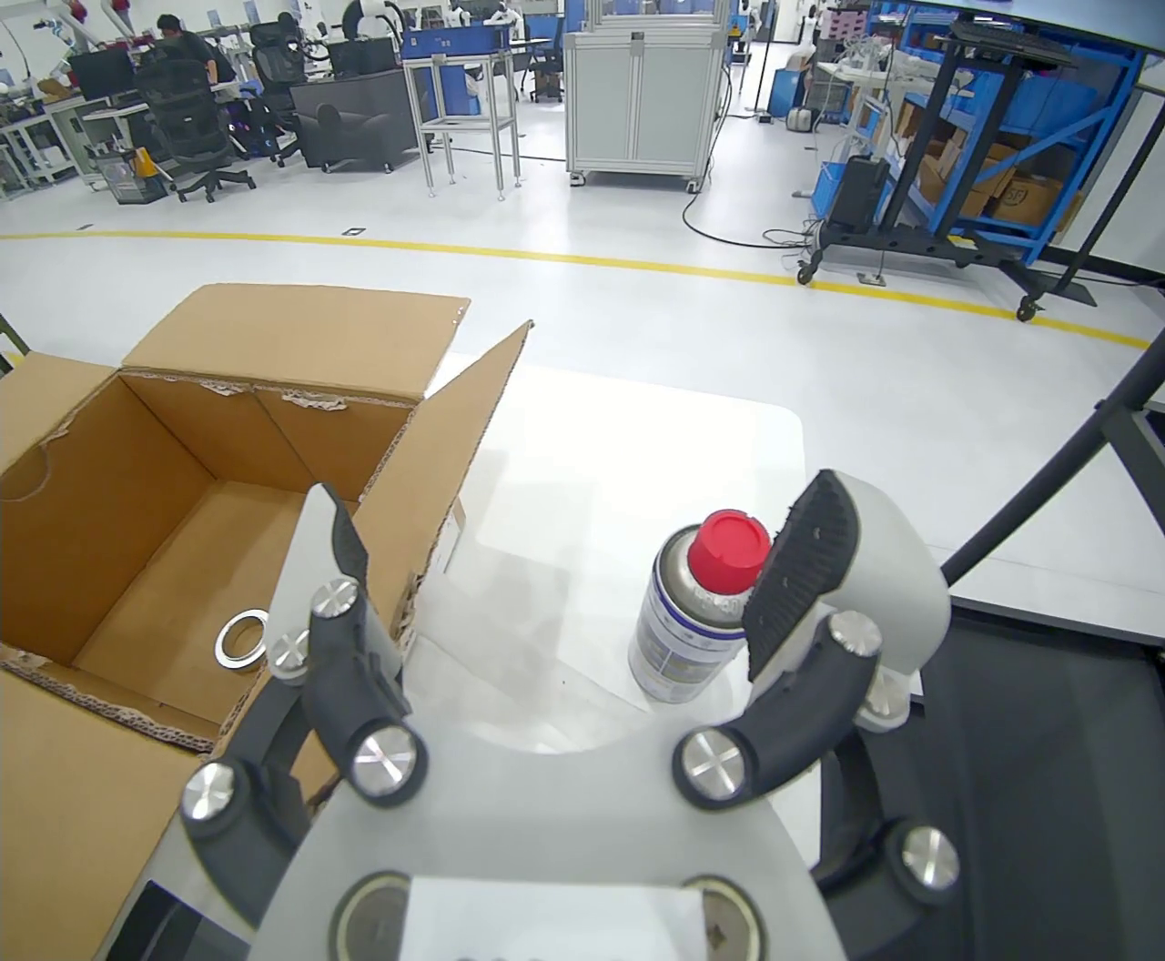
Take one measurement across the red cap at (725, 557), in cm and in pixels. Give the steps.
Real span ≈ 4.1 cm
Edge pixels: (710, 591), (746, 514)
Apparent span = √((746 - 710)² + (591 - 514)²) = 85 px
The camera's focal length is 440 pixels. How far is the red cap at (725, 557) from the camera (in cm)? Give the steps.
Depth = focal length × real span / apparent span = 440 × 4.1 / 85 = 21.2 cm
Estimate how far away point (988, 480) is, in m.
1.13
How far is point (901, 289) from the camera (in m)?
1.87
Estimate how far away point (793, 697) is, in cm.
6.5
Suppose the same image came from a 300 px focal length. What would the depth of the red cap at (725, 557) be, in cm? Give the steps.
Depth = focal length × real span / apparent span = 300 × 4.1 / 85 = 14.5 cm
